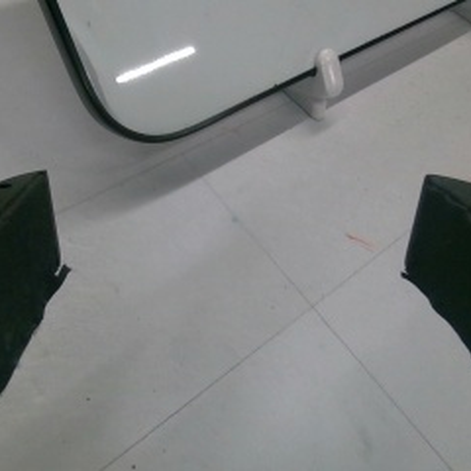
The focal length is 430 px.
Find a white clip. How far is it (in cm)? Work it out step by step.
Location: (316, 89)
Endpoints: (300, 107), (341, 64)
Span in pixels = sqrt((341 - 300)^2 + (107 - 64)^2) = 59 px
Real span ≈ 3.0 cm
Depth = focal length * real span / span in pixels = 430 * 3.0 / 59 = 21.9 cm
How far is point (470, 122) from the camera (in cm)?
24.8
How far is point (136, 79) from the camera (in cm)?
16.0
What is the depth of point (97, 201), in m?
0.186
